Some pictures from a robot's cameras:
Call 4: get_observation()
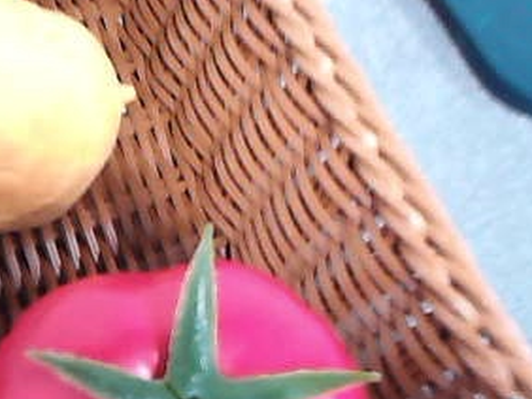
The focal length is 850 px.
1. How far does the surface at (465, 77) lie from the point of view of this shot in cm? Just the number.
27.5
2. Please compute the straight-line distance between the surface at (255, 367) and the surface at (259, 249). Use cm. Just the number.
7.1
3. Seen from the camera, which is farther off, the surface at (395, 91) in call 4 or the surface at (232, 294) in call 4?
surface at (395, 91) in call 4
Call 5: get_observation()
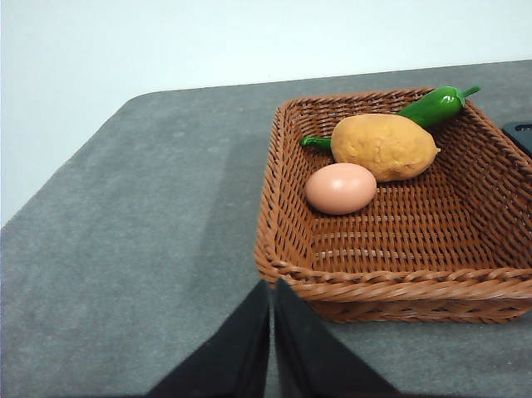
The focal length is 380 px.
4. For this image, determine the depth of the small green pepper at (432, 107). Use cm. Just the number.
36.9
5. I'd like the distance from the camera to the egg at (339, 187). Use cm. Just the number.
30.3
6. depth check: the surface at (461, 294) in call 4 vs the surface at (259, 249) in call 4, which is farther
surface at (259, 249) in call 4
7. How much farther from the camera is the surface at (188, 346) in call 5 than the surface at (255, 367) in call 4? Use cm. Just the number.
9.9
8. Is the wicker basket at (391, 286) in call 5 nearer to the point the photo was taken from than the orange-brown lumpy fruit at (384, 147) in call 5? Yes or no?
Yes.
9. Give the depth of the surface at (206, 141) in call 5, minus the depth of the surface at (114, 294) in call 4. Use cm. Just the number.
35.7
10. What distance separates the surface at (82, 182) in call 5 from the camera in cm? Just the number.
44.4
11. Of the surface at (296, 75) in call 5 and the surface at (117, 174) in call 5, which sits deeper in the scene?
surface at (296, 75) in call 5
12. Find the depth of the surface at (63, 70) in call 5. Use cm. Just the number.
69.8
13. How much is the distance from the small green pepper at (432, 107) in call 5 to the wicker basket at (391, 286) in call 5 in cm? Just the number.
24.2
